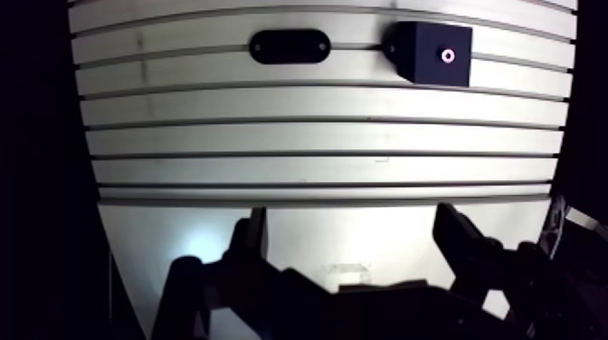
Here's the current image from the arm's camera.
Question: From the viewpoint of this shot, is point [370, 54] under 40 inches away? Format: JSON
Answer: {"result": true}

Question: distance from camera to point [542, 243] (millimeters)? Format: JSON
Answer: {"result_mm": 534}

